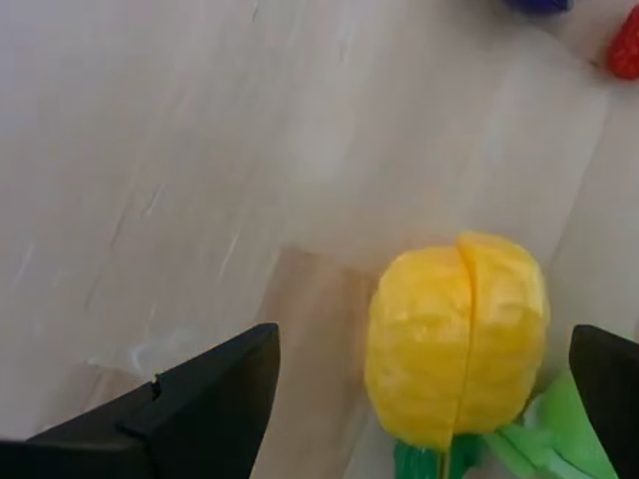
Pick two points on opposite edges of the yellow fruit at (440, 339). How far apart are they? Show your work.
Physical size ≈ 4.8 cm
Edges: (368, 333), (542, 349)
Size in pixels = sqrt((542 - 368)^2 + (349 - 333)^2) = 175 px
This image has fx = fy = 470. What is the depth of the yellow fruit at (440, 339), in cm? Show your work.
Distance = focal length * physical size / size in pixels = 470 * 4.8 / 175 = 12.9 cm
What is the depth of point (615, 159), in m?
0.170
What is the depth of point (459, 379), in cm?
12.2
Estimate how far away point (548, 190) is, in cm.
16.3
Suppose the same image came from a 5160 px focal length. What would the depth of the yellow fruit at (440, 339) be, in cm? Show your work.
Distance = focal length * physical size / size in pixels = 5160 * 4.8 / 175 = 141.5 cm
